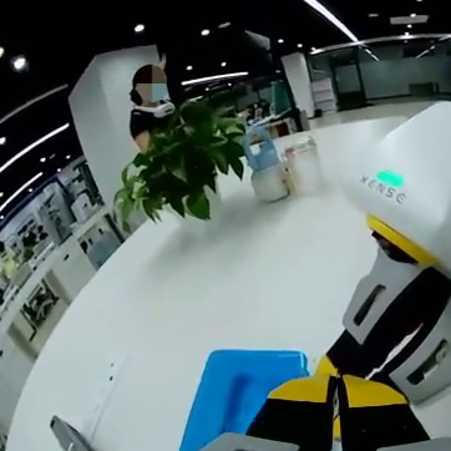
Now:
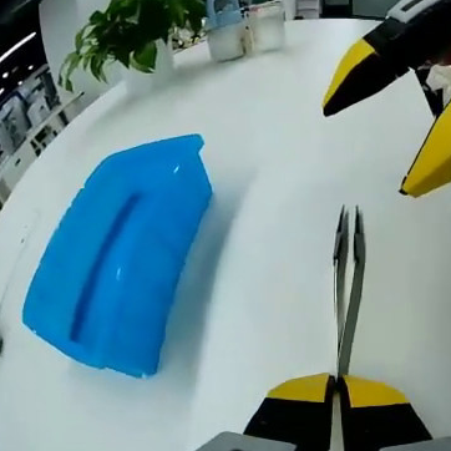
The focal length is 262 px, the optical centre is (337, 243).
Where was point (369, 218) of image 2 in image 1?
hidden
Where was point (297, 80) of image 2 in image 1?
[348, 238]
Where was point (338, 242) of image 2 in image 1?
hidden
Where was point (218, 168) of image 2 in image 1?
[310, 354]
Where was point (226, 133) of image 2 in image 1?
[304, 314]
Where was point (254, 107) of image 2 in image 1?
[320, 280]
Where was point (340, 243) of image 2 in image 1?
hidden
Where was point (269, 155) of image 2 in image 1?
hidden
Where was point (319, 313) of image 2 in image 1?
out of view
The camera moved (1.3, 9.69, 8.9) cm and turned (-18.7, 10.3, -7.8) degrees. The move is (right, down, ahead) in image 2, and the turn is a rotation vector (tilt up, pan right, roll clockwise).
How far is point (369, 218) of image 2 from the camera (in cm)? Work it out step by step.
In image 1: hidden, so can't triangulate
Estimated depth ≈ 18.7 cm
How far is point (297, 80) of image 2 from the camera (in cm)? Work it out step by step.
In image 1: (348, 238)
Lens distortion: too large to triangulate
Estimated depth ≈ 35.3 cm
